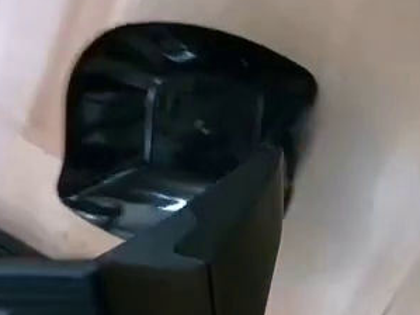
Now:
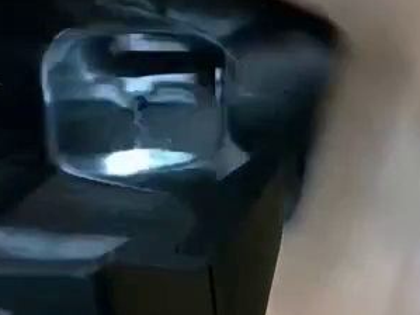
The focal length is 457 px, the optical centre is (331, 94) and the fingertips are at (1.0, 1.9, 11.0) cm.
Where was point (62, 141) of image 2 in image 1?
[152, 141]
